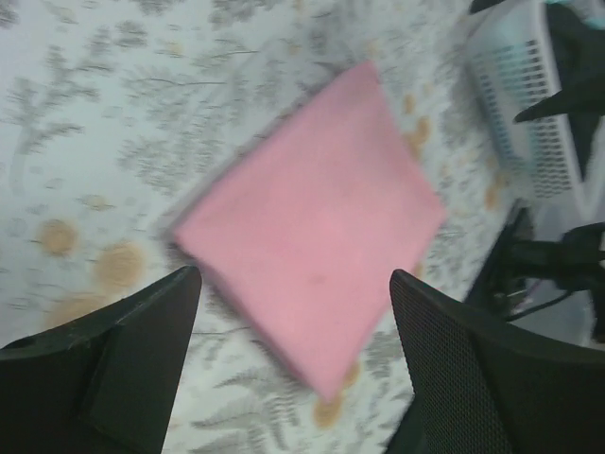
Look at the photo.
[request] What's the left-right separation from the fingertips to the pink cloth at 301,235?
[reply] 0.6 centimeters to the right.
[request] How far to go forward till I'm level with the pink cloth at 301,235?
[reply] Approximately 11.1 centimeters.
